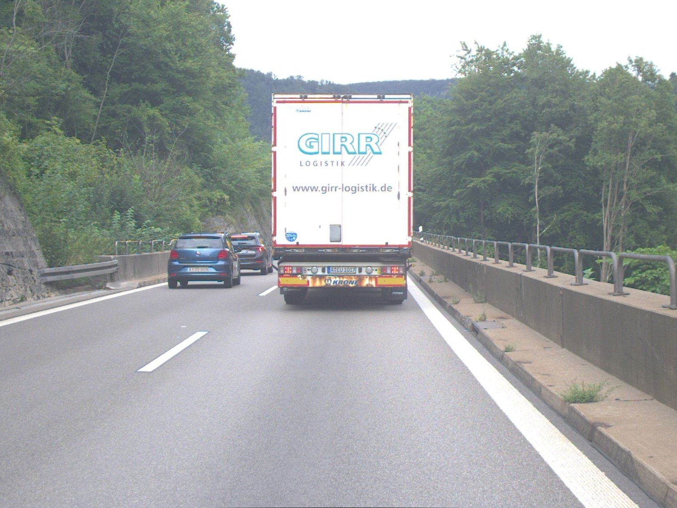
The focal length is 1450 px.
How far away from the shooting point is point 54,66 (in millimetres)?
71515

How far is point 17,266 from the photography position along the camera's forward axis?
96.8 ft

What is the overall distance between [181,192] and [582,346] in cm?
6226

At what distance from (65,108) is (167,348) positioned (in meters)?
56.8

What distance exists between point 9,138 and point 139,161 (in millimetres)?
46915

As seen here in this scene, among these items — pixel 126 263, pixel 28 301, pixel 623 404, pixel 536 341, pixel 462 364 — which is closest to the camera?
pixel 623 404

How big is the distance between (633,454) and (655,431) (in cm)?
85

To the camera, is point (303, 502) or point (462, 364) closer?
point (303, 502)

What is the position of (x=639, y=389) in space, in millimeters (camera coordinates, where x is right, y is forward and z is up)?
(2612, 12579, -1162)

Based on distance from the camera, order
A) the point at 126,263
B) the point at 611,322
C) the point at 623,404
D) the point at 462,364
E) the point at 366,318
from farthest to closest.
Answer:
the point at 126,263
the point at 366,318
the point at 462,364
the point at 611,322
the point at 623,404

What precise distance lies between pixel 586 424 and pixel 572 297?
5.83 m

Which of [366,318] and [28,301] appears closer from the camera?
[366,318]

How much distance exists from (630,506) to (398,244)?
17365mm

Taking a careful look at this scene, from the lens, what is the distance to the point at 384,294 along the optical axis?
27280 mm

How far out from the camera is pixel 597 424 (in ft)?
35.0

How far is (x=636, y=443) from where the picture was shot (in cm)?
972

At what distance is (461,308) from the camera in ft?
85.7

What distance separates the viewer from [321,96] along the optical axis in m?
25.4

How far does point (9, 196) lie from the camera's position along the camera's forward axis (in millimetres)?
30851

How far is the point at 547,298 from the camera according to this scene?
19179 millimetres

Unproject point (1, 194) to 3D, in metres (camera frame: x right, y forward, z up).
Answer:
(-7.06, 30.34, 1.23)

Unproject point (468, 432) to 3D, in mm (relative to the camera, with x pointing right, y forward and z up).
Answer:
(990, 11066, -1350)
